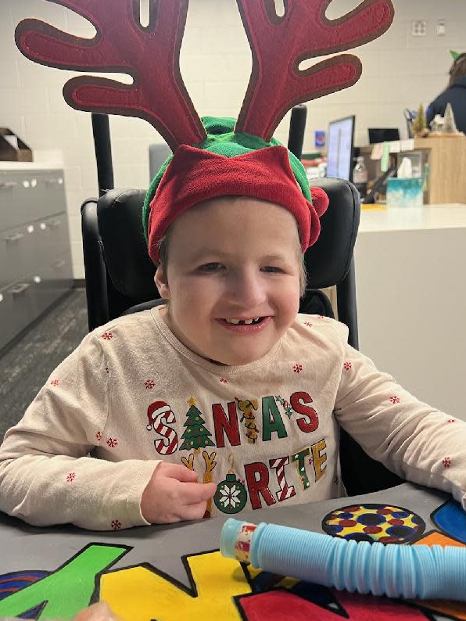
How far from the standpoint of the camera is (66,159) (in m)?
5.09

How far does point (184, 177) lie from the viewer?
679 mm

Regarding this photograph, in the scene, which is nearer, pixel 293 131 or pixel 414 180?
pixel 293 131

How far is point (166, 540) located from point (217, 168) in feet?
1.29

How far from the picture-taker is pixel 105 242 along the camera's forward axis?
2.81 feet

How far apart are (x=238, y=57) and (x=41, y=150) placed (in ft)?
6.15

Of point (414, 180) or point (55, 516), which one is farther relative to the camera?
point (414, 180)

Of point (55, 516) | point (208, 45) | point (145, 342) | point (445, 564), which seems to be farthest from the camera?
point (208, 45)

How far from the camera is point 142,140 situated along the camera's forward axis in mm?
4985

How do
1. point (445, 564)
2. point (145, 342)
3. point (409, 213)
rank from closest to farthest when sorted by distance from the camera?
point (445, 564) < point (145, 342) < point (409, 213)

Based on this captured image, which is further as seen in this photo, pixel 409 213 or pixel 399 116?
pixel 399 116

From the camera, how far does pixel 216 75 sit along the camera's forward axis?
4.98 m

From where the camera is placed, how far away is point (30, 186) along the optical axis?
4112mm

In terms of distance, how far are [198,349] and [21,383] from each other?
2416 millimetres

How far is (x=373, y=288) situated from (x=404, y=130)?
395 cm

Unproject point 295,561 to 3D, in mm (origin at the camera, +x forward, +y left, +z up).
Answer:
(495, -51, -205)

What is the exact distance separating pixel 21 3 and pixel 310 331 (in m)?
5.04

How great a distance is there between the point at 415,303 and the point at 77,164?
4.04 meters

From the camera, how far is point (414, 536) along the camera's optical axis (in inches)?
22.2

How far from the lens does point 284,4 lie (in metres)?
0.67

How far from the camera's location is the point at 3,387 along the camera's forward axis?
2.94 meters

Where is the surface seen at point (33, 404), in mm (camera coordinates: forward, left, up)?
(739, 247, -116)

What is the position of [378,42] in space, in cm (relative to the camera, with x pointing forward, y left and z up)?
(505, -126, 233)
